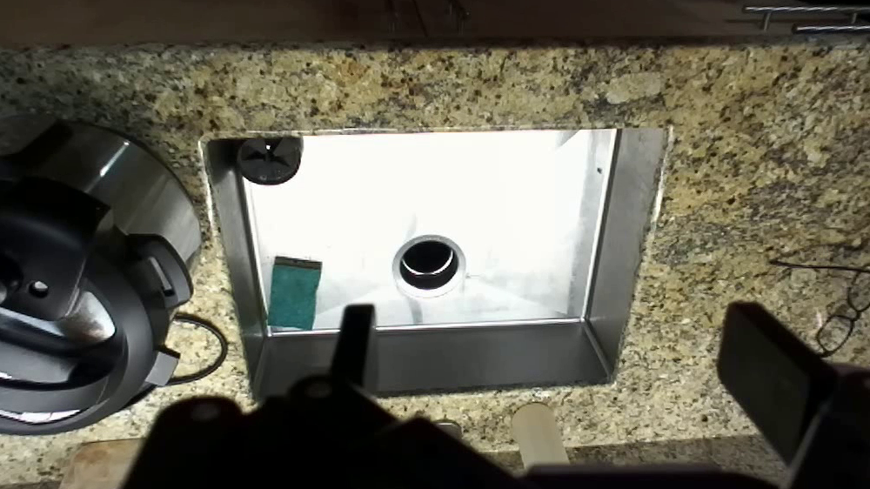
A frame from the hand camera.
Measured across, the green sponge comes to 2.5 inches.
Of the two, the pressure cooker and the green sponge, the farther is the green sponge.
